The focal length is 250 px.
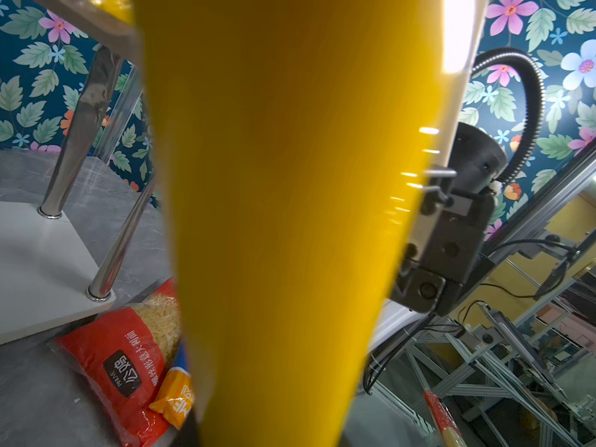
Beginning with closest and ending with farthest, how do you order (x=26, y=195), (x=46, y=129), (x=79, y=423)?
(x=79, y=423) → (x=26, y=195) → (x=46, y=129)

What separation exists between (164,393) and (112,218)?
0.416 metres

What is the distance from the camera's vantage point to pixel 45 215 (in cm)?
32.3

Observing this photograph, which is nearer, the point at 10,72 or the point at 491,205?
the point at 491,205

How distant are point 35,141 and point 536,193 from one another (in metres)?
1.195

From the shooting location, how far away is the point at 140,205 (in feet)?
0.864

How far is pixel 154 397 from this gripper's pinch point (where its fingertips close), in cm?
28.9

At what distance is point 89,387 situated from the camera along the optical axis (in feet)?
0.890

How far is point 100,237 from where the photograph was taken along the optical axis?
0.456 metres

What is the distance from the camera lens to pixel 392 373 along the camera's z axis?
3.63 inches

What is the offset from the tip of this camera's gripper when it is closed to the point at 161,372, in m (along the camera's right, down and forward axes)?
(-0.170, 0.137, 0.218)

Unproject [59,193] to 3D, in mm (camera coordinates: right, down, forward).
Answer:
(-356, -42, 323)

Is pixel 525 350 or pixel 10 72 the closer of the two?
pixel 10 72

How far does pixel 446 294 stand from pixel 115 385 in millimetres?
345

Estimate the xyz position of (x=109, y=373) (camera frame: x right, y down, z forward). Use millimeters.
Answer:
(-224, 168, 264)

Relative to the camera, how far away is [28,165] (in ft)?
1.494

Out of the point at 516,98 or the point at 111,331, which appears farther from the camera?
the point at 516,98

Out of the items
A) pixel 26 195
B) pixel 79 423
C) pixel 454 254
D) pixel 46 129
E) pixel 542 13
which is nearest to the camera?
pixel 454 254

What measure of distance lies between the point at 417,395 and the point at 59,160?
0.459 meters

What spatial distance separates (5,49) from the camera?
384mm

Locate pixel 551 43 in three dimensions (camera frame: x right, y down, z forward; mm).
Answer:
(522, -351, 613)

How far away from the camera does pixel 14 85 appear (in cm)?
42.3

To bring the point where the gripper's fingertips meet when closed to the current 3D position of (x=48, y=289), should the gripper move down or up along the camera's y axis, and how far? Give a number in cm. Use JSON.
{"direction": "down", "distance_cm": 2.2}

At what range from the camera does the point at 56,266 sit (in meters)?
0.283

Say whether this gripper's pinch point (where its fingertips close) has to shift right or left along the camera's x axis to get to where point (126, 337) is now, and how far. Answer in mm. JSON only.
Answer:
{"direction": "left", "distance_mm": 211}

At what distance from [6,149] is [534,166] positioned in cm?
119.4

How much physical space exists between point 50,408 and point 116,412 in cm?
31.3
